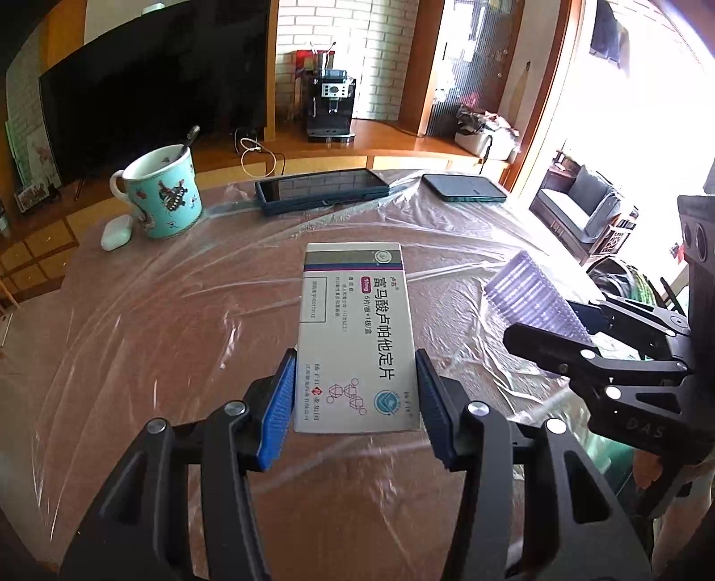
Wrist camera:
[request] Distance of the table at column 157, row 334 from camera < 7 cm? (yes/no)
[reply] no
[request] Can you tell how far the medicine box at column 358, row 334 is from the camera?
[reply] approx. 11.4 cm
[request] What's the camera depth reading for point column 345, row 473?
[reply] approx. 13.9 cm
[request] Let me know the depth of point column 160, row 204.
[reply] approx. 21.8 cm
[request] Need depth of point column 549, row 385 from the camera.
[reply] approx. 18.7 cm
